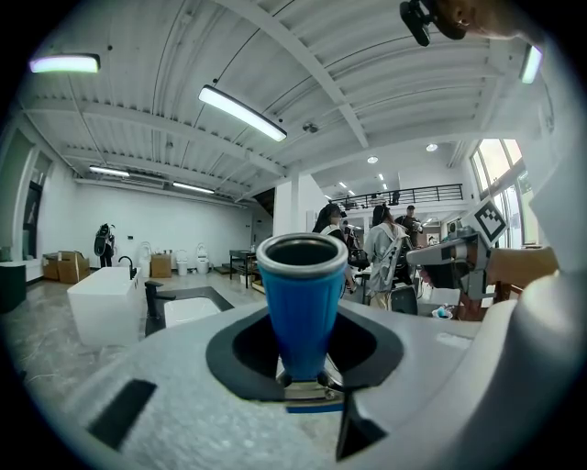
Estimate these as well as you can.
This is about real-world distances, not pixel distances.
(1) Any idea how far the spot at pixel (244, 282) is from the spot at pixel (230, 212)?
Solution: 3.20 meters.
(2) At what distance from the camera does the spot at pixel (171, 276) appear?
Solution: 3.17 meters.
(3) closer to camera: the spot at pixel (366, 121) or the spot at pixel (349, 159)?
Solution: The spot at pixel (366, 121).
(4) Does the spot at pixel (230, 212) or the spot at pixel (181, 160) sit farther from the camera?
Solution: The spot at pixel (230, 212).
(5) From the camera, how far is the spot at pixel (227, 139)?
Solution: 2.07 meters.
(6) Depth estimate for the spot at pixel (244, 282), please.
Solution: 3.43 meters.
(7) Could you tell me how far apart the spot at pixel (227, 139) and the spot at pixel (181, 160) really are?
Solution: 1.50 meters.
